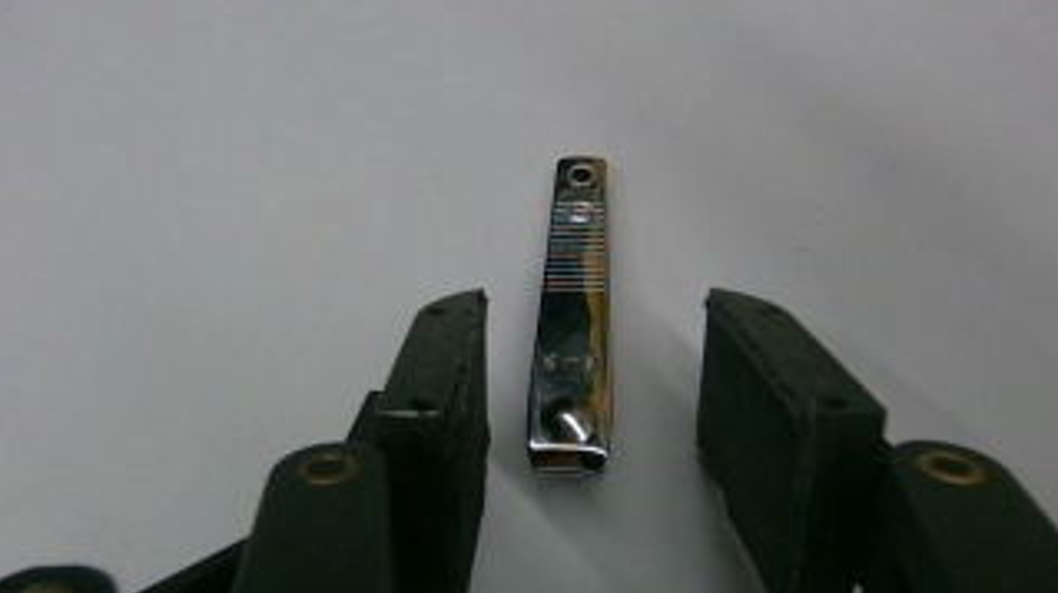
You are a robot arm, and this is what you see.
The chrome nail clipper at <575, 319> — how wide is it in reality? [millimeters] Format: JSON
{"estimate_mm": 11}

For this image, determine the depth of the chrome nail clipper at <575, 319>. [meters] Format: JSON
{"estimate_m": 0.112}

